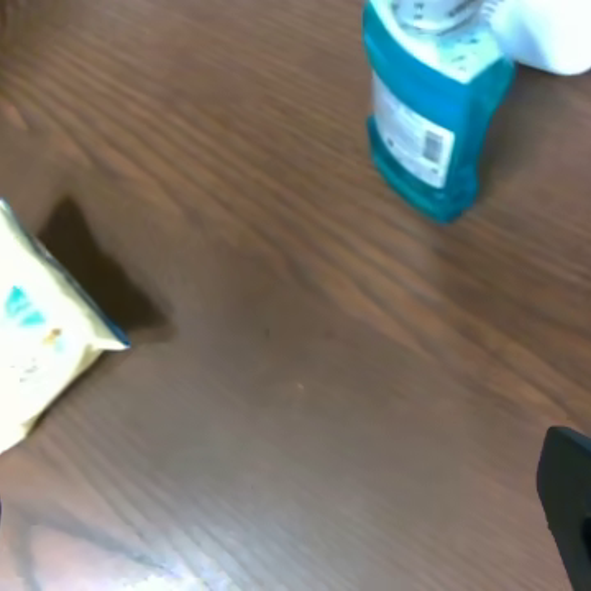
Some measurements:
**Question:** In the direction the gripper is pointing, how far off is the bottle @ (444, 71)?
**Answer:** The bottle @ (444, 71) is 0.145 meters ahead.

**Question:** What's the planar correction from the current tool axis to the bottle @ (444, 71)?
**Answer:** It's 0.072 meters to the right and 0.064 meters up.

